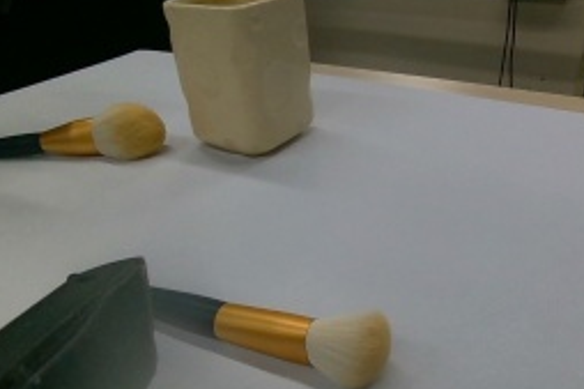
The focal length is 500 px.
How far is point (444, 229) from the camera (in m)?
0.290
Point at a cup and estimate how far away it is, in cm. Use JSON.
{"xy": [240, 40], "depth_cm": 32.8}
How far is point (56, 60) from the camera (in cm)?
103.8
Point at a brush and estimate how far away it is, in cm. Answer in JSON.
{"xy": [341, 344], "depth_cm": 18.9}
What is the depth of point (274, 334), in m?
0.207
